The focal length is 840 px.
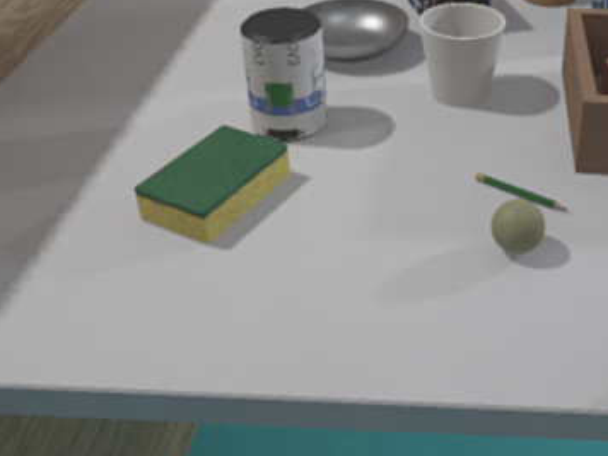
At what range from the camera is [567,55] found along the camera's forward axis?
817 millimetres

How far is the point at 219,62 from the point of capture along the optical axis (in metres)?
0.947

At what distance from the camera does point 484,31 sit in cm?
83.6

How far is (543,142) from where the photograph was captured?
771mm

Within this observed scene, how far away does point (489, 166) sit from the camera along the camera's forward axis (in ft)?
2.451

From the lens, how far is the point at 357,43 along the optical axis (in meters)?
0.954

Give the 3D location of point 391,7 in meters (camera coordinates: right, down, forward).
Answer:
(0.101, -0.258, 0.959)

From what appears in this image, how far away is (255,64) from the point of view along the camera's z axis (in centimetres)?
76.0

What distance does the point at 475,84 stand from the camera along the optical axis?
0.812m

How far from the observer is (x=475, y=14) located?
83.4cm
